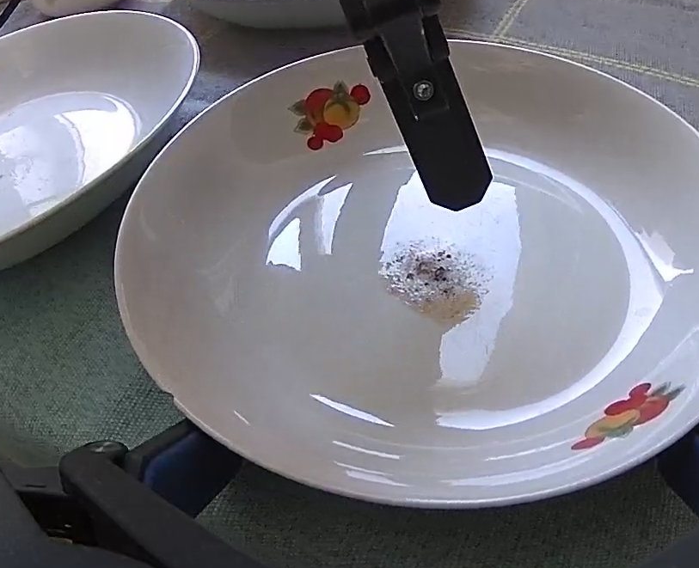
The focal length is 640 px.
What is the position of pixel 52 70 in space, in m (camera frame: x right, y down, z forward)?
(-0.154, -0.103, 0.286)

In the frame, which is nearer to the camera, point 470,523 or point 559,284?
point 470,523

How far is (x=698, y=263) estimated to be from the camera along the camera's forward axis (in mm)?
160

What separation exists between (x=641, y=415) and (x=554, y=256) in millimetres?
65

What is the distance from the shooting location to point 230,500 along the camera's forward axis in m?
0.14

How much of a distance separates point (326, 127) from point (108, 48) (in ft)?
0.44

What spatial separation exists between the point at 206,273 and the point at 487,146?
10.6cm

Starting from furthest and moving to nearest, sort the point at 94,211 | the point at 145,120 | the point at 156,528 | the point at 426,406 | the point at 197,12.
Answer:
the point at 197,12 > the point at 145,120 > the point at 94,211 > the point at 426,406 > the point at 156,528

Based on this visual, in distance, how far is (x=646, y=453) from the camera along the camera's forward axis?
9.9 centimetres

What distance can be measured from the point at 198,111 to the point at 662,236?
7.41 inches

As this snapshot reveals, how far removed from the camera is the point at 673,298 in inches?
6.26

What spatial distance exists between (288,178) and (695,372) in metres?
0.14

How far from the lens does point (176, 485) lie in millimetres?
105

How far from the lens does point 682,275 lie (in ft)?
0.53

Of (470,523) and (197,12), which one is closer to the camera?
(470,523)

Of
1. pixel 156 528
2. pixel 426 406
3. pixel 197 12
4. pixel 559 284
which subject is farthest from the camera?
pixel 197 12

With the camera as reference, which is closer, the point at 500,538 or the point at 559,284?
the point at 500,538

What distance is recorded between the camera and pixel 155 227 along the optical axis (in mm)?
179

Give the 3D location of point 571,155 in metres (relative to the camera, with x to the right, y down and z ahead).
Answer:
(0.074, -0.044, 0.205)

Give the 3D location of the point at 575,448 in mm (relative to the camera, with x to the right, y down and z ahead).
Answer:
(48, 36, 129)

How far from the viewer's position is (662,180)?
0.598 feet

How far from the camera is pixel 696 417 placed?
10.2 centimetres

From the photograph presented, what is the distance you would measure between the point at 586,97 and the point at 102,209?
17.0 centimetres
